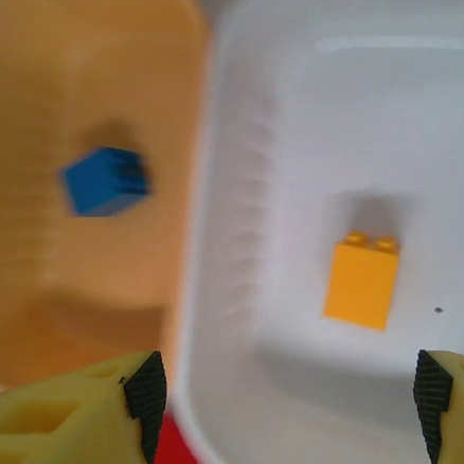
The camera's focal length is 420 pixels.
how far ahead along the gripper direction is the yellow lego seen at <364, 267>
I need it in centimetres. 10.4 cm
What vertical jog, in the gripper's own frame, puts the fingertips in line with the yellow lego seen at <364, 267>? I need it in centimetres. 4.0 cm down
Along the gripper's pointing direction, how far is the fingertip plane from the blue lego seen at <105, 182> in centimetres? 16.6 cm
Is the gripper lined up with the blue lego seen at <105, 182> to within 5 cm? no
